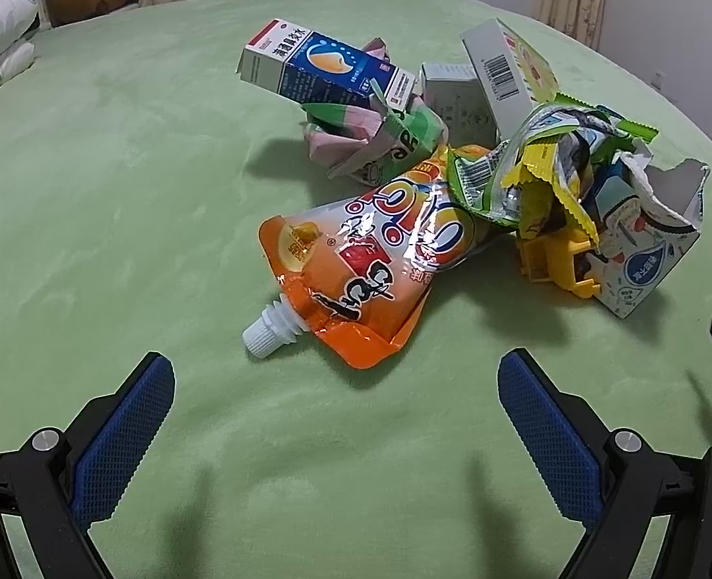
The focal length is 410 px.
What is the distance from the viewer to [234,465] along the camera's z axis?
5.56 inches

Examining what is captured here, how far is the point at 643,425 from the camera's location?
145 mm

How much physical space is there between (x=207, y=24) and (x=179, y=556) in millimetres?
997

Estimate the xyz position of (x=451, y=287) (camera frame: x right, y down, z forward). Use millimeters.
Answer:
(49, -1, 204)

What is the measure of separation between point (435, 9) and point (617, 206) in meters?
0.959

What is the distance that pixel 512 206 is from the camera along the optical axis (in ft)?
0.550

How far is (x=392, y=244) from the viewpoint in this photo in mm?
174

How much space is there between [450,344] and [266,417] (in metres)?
0.086

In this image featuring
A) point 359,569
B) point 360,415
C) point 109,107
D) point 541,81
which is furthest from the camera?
point 109,107

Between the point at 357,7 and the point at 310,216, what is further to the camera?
the point at 357,7

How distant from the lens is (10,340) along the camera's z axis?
16.7 cm

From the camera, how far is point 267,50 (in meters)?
0.221

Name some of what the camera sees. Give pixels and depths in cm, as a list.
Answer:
- bed (72, 186): 27.4 cm
- orange spouted drink pouch (369, 266): 16.9 cm
- torn yellow snack bag (540, 167): 13.3 cm

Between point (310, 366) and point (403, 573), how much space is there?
0.311 feet

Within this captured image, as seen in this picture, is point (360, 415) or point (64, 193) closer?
point (360, 415)

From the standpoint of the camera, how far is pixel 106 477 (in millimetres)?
68

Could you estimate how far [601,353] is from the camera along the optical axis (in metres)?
0.173

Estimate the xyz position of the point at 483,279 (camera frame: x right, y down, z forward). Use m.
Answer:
(0.067, -0.004, 0.208)
